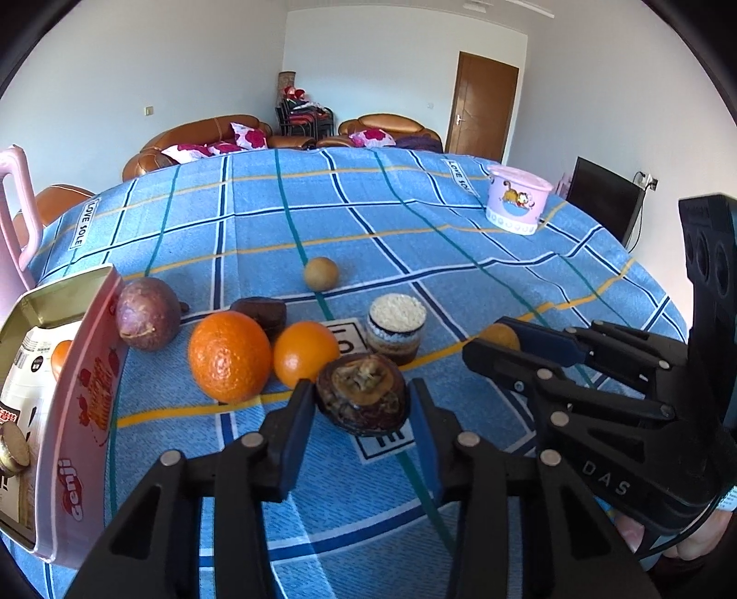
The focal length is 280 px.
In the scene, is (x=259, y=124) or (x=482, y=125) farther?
(x=482, y=125)

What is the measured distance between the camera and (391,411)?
0.106 metres

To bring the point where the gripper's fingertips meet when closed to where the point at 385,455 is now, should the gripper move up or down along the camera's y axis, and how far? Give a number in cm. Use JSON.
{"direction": "down", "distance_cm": 3.2}

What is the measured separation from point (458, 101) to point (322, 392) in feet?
14.504

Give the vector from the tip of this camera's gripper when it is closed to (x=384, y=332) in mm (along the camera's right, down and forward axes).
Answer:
(13, -25, 19)

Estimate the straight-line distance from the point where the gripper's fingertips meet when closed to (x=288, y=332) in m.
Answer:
0.045

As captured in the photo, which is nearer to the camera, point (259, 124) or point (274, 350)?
point (274, 350)

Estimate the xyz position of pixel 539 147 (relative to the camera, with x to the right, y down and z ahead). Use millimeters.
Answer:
(2283, -2142, 2586)

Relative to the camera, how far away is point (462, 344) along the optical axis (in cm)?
18.0

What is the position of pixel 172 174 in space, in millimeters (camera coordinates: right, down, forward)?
(-276, -206, 307)

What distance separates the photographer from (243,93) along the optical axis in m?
2.472

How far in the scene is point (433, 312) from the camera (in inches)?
7.95

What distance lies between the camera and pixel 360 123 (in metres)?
3.115

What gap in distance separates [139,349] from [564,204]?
1.854 feet

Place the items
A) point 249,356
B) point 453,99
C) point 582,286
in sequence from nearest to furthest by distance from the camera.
point 249,356, point 582,286, point 453,99

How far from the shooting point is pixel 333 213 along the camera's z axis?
1.031 feet

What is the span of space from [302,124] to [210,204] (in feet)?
12.242

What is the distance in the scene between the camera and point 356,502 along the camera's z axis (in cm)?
10.2

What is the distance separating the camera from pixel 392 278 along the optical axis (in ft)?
0.752

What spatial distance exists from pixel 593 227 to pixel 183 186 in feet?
1.985

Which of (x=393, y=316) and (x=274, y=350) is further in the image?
(x=393, y=316)

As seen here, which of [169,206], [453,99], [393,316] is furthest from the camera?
[453,99]

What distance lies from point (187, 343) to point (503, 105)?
461.6 centimetres

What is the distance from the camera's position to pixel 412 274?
9.24 inches

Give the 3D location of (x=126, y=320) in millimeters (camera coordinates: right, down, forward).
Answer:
(-137, 3, 123)

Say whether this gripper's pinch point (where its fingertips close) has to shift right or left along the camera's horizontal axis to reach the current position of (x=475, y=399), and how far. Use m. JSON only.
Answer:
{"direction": "right", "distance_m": 0.067}

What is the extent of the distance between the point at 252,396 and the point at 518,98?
4709 millimetres
